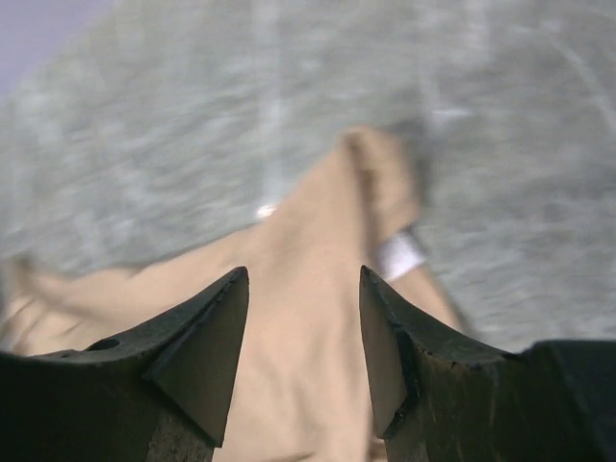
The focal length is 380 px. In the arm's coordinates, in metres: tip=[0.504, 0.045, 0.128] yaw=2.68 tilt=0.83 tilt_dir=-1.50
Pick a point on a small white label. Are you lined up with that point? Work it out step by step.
Small white label: at (399, 255)
Spot straight below the gripper: (393, 229)
Error right in the image ≈ 0.004 m
Error up in the image ≈ -0.018 m
Image right, in the arm's axes = (cos(yaw), sin(yaw)) = (cos(2.68), sin(2.68)) = (-0.895, 0.445)
Image up, in the arm's axes = (-sin(yaw), cos(yaw)) = (-0.445, -0.895)
Move = error right * image right + error up * image up = 0.004 * (-0.895, 0.445) + (-0.018) * (-0.445, -0.895) = (0.004, 0.018) m
Goal = tip + move = (0.504, 0.045) + (0.004, 0.018) = (0.508, 0.063) m
Length of the move = sqrt(0.004^2 + 0.018^2) = 0.018 m
Lined up (within 0.02 m)? 0.018 < 0.02, so yes
